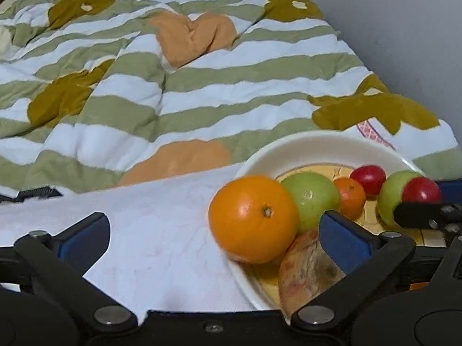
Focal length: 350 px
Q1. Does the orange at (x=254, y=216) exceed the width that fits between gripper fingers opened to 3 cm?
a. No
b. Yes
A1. b

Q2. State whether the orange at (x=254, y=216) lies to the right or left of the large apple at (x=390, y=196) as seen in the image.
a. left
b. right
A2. a

